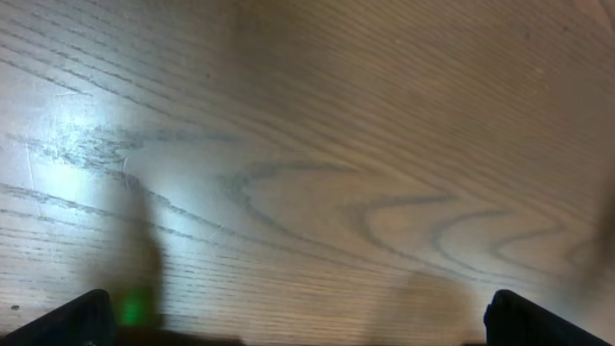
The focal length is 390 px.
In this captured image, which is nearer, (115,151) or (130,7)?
(130,7)

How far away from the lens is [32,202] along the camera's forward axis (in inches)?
9.00

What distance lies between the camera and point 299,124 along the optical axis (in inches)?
10.64

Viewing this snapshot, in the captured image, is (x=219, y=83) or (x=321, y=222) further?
(x=321, y=222)

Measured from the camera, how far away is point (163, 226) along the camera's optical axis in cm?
26.9

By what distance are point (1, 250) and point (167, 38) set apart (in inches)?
6.69

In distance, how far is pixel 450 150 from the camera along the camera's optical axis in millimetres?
335

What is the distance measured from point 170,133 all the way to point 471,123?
0.792 feet

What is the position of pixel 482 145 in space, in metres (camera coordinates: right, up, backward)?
(0.155, 0.024, -0.347)

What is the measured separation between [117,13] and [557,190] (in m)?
0.442

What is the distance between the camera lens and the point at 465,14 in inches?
10.95

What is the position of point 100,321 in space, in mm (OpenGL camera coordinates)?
(-50, -36, -90)

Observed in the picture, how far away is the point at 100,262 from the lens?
0.264m

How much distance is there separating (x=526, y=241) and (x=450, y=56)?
0.881 feet

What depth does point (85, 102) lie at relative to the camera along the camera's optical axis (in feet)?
0.704

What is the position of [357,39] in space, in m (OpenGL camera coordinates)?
(0.033, 0.088, -0.257)

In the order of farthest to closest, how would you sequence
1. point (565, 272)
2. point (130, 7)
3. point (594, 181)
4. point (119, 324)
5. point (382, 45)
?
point (565, 272) > point (594, 181) > point (119, 324) > point (382, 45) > point (130, 7)

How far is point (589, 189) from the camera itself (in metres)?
0.441

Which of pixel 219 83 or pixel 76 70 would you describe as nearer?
pixel 76 70

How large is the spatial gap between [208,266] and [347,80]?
0.579 feet

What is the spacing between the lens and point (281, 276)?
0.334 metres

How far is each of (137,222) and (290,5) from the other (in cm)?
17.4

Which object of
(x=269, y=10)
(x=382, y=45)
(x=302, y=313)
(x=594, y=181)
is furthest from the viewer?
(x=594, y=181)
